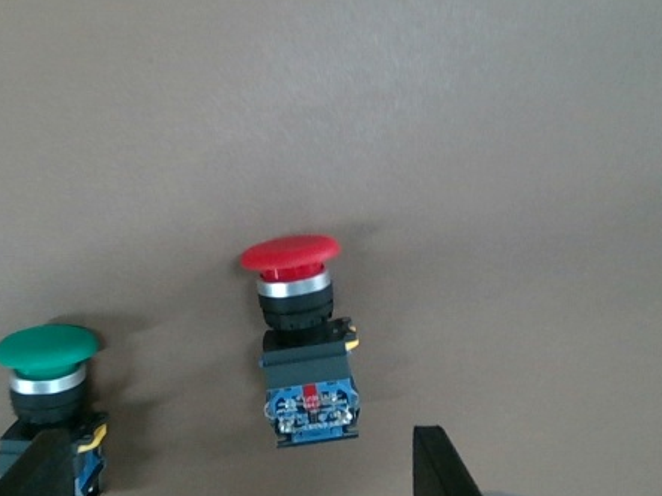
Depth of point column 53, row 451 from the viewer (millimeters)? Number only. 133
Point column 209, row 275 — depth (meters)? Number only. 0.245
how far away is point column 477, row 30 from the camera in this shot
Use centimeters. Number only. 24.0
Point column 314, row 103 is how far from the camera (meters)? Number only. 0.239
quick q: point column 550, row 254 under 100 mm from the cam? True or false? False
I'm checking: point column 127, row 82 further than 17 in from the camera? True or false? False
